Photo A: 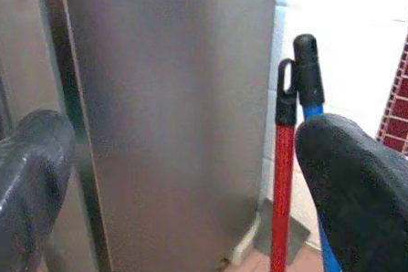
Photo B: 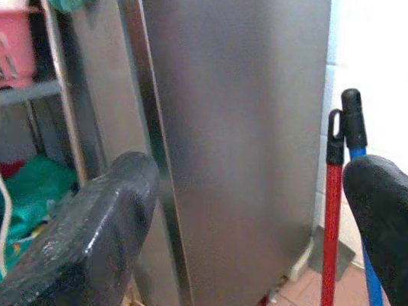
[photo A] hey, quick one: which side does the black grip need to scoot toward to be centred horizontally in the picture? left
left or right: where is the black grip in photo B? right
